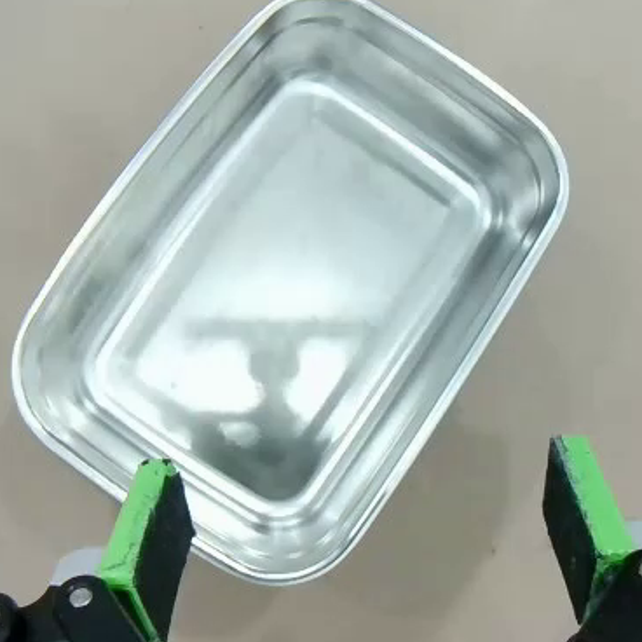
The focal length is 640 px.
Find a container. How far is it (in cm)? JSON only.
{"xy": [269, 311], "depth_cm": 24.8}
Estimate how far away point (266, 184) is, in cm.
25.1
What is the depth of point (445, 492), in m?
0.257
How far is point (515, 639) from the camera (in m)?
0.257
